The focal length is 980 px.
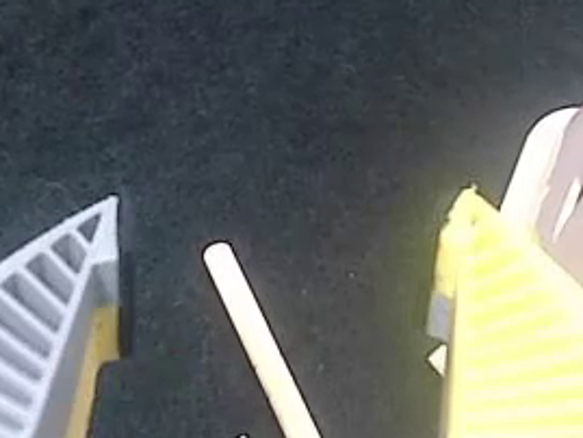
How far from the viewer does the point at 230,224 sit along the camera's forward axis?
0.662ft

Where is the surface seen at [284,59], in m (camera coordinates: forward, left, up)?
(0.222, 0.001, 0.036)

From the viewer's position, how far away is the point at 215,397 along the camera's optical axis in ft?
0.614

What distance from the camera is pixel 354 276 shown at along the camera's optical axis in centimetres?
20.5

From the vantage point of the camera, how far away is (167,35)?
0.215m

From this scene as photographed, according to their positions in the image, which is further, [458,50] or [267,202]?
[458,50]

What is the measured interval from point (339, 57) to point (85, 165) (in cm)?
6.6

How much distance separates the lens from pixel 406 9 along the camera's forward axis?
0.782 feet

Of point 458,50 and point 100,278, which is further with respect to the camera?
point 458,50

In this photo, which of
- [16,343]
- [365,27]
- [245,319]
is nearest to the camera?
[16,343]

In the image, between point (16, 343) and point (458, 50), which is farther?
point (458, 50)

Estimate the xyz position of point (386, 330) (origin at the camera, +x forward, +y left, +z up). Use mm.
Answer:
(203, -19, -22)

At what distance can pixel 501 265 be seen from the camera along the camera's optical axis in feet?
0.407

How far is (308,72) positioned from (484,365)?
126 millimetres

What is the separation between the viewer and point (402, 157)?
221mm

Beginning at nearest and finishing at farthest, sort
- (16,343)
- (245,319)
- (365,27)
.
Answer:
(16,343) < (245,319) < (365,27)

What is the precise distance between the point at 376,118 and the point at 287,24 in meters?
0.030

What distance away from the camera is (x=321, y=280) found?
203 millimetres

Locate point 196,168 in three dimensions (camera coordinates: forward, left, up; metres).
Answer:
(0.204, 0.020, 0.010)

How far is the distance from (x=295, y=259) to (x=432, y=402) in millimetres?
38

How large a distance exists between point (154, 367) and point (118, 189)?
3.6 centimetres

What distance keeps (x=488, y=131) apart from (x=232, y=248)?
7.0 centimetres

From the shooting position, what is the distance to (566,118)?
0.762 feet
